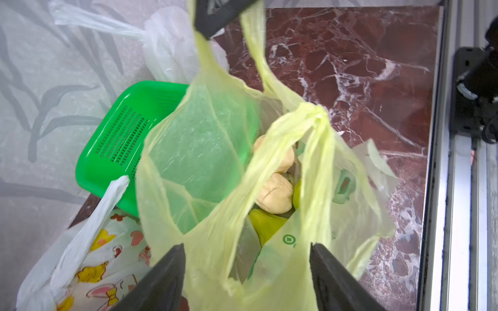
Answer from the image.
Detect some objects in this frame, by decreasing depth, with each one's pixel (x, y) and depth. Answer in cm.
green plastic basket: [113, 151]; 43.9 cm
white plastic bag: [170, 49]; 38.9 cm
beige round food item: [275, 197]; 29.3 cm
white plastic bag: [96, 262]; 27.5 cm

